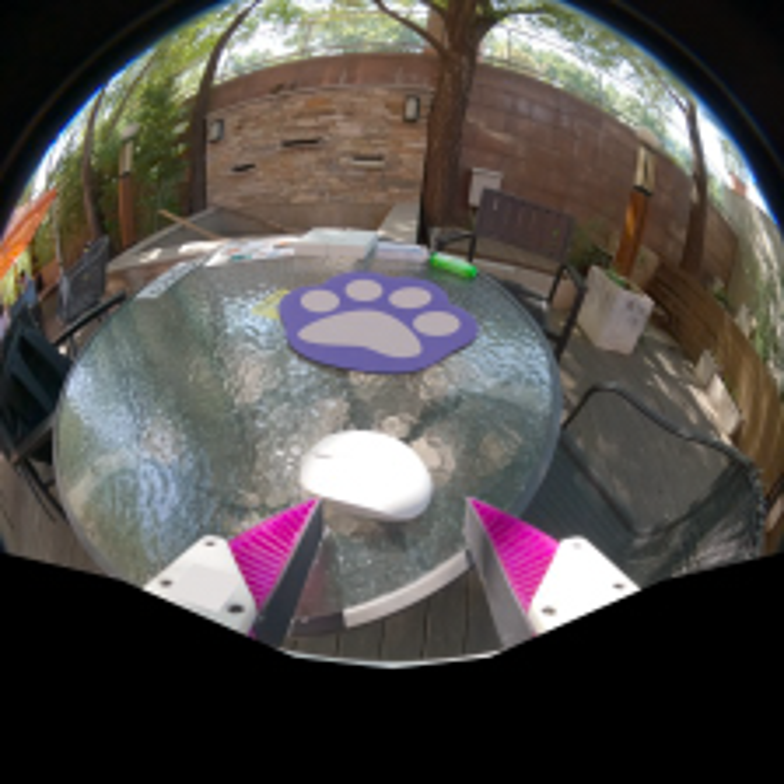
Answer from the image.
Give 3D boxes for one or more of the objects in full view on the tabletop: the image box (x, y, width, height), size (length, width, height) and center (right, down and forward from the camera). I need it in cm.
white computer mouse: [301, 430, 133, 92]; [9.2, 5.8, 3.0]; [-1.7, 6.3, 21.4] cm

